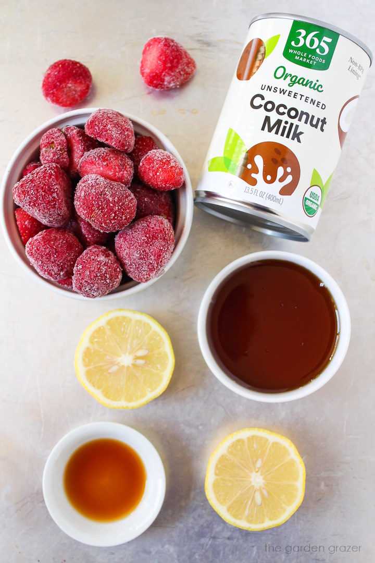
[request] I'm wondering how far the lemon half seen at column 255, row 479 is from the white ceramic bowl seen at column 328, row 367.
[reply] 8.1 centimetres
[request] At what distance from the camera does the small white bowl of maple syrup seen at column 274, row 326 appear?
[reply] 36.4 centimetres
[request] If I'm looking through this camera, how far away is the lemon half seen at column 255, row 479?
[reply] 37.1 centimetres
